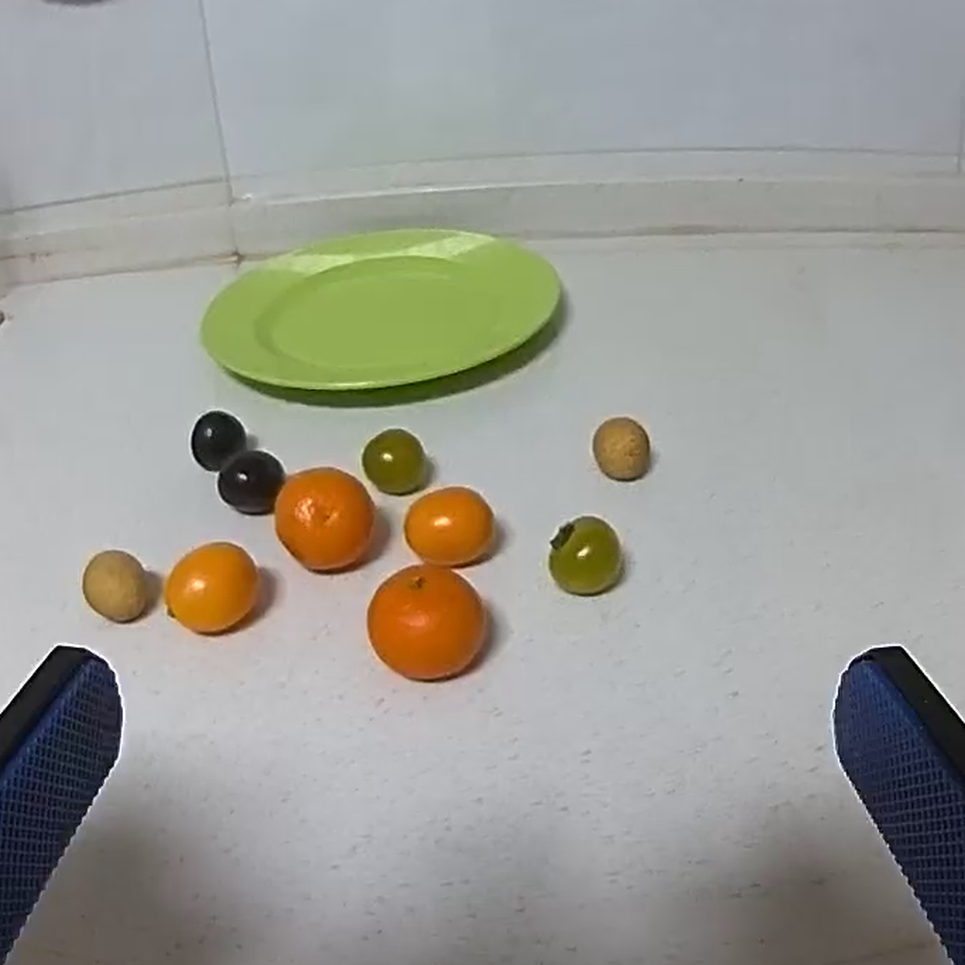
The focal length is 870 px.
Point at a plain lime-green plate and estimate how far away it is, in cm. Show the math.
Position in the image: (383, 311)
Endpoints: (200, 340), (564, 294)
Size in pixels = sqrt((564 - 200)**2 + (340 - 294)**2) = 367 px
Real size ~ 21.6 cm
Distance = focal length * real size / size in pixels = 870 * 21.6 / 367 = 51.2 cm
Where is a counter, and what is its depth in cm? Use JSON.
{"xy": [890, 497], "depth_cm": 35.4}
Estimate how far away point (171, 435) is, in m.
0.440
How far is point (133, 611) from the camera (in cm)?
31.6
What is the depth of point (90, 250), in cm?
65.1
